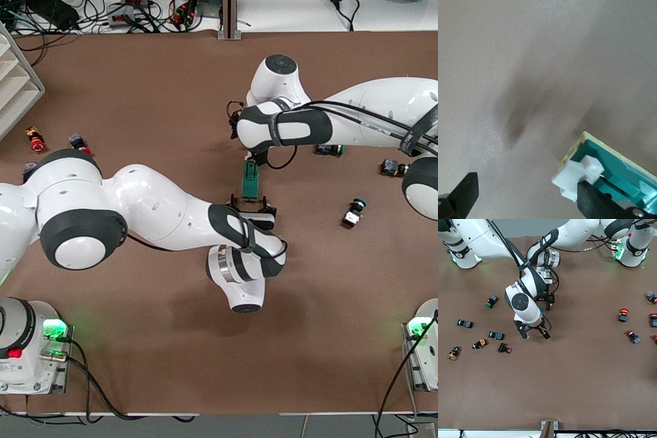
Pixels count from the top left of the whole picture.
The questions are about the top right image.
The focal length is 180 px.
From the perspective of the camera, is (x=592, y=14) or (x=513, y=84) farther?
(x=513, y=84)

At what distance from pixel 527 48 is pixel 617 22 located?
7.6 centimetres

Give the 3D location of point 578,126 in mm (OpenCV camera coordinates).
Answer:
(29, 16, 171)

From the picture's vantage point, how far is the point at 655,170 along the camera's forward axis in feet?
0.591

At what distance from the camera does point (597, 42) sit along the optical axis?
14.8cm

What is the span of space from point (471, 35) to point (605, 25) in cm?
11.3

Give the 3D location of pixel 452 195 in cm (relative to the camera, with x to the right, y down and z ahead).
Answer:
(-6.2, 5.6, 11.2)

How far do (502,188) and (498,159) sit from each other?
0.125 feet

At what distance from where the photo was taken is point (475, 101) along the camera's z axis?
16.9cm

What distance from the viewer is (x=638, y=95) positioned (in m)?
0.159

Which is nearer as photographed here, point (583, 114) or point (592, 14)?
point (592, 14)

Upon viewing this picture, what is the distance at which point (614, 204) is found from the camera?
0.101 metres

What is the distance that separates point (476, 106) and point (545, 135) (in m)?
0.074

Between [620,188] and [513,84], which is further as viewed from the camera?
[513,84]

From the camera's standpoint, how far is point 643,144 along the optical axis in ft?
0.566

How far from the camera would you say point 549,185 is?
0.634 ft

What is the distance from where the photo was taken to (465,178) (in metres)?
0.132
